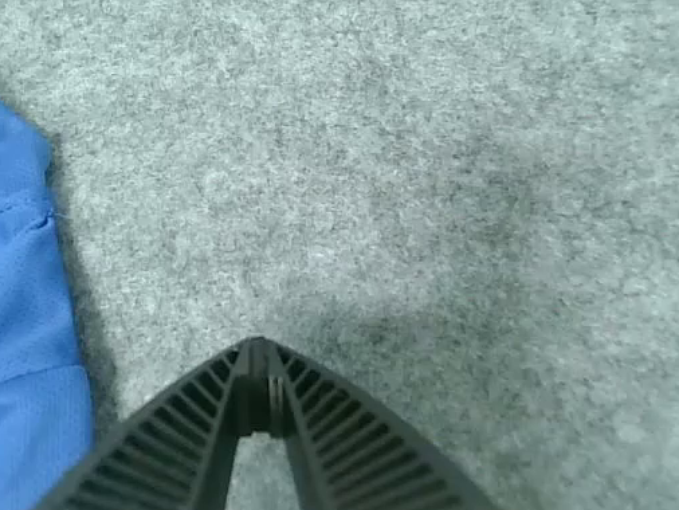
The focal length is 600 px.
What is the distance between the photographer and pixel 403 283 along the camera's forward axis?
6.47 inches

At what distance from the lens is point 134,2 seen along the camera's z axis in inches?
7.81

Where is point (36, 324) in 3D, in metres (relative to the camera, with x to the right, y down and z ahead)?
(-0.076, 0.017, 0.148)

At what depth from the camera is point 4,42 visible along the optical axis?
19.3cm

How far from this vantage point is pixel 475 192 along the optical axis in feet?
0.567

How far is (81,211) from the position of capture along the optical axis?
172mm

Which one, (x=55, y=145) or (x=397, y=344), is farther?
(x=55, y=145)

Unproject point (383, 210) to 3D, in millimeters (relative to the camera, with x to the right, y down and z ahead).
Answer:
(12, -13, 171)

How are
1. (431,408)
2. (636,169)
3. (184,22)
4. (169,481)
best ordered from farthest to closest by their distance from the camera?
1. (184,22)
2. (636,169)
3. (431,408)
4. (169,481)

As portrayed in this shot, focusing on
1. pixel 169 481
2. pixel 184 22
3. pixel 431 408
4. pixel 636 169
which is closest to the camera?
pixel 169 481

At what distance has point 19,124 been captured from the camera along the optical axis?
0.172 metres

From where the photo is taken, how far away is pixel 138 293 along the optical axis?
16.4 cm

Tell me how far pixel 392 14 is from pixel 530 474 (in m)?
0.140

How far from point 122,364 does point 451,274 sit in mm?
91

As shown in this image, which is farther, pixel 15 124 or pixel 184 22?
pixel 184 22

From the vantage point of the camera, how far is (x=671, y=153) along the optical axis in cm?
17.6

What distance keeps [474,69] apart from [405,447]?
13.0 cm

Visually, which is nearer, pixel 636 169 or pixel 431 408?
pixel 431 408

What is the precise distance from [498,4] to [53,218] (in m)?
0.150

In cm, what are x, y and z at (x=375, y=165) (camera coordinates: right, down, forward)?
(1.0, -2.6, 17.6)

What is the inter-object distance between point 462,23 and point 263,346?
125 mm

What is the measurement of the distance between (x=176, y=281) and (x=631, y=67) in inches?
5.79

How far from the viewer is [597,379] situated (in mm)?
156
